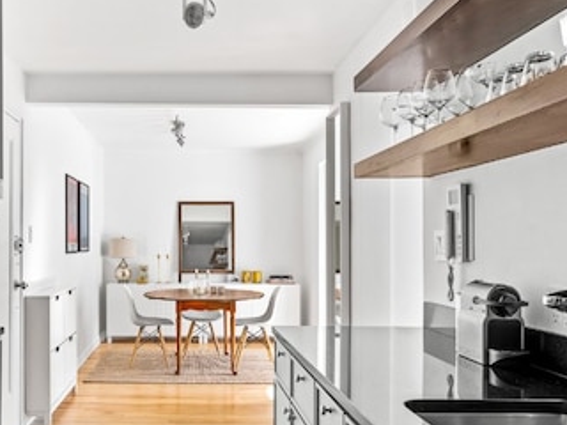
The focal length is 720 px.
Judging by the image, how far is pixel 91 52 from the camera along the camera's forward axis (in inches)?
168

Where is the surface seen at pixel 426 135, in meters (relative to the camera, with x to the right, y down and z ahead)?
(0.38, -0.20, 2.01)

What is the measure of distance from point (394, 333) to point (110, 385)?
3.83m

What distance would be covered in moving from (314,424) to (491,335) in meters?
0.54

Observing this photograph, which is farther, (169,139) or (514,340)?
(169,139)

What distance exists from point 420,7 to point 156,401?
3.96 meters

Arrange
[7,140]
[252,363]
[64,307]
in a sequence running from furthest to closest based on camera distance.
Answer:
[252,363]
[64,307]
[7,140]

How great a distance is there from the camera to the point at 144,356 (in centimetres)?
732

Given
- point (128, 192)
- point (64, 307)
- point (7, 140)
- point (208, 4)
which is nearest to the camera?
point (208, 4)

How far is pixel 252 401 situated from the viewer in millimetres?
5483

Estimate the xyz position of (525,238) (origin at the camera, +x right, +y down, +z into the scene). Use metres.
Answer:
(0.70, 0.08, 2.22)

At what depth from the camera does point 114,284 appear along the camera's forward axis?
27.3ft

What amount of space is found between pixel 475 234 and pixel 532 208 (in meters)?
0.40

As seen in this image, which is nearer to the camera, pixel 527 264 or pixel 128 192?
pixel 527 264

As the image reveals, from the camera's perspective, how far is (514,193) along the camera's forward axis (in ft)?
7.51

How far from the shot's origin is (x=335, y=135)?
15.7 feet

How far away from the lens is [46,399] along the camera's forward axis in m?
4.58

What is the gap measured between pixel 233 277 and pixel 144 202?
57.4 inches

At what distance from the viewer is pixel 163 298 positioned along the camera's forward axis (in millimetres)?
6662

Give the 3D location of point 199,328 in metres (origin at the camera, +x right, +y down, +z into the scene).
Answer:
(-1.02, 1.40, 8.51)

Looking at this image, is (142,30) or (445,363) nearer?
(445,363)

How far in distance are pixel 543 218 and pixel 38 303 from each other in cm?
353

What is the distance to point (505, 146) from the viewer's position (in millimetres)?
2030
